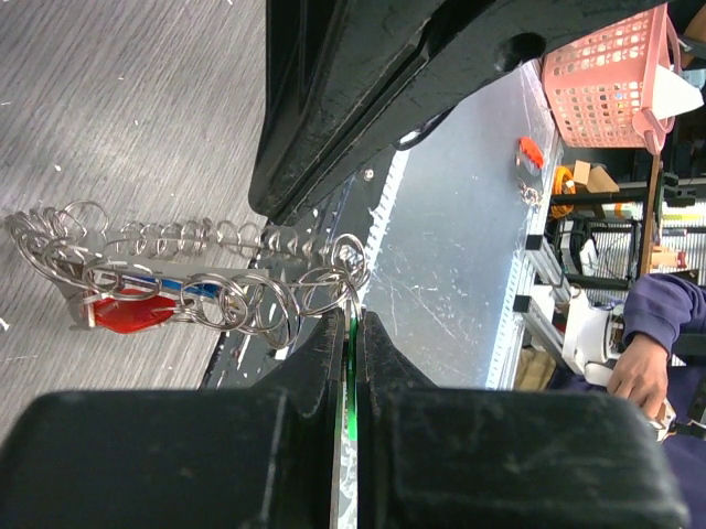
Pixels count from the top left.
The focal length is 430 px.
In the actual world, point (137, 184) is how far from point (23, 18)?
88 mm
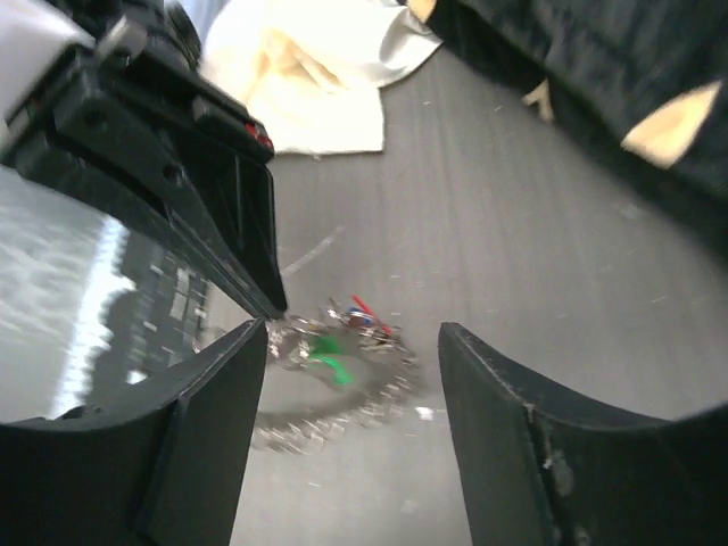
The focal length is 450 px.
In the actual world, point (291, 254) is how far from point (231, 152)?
208 mm
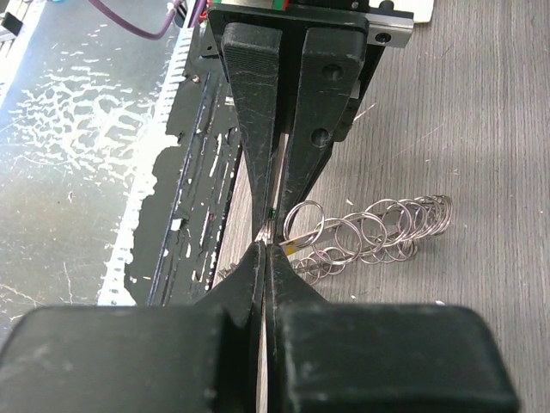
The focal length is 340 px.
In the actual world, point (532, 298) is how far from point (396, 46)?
201 mm
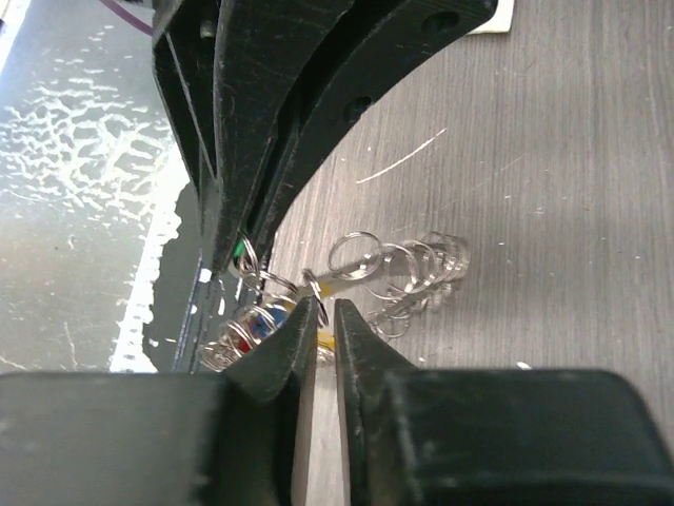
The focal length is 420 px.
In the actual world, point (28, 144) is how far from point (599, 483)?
610 mm
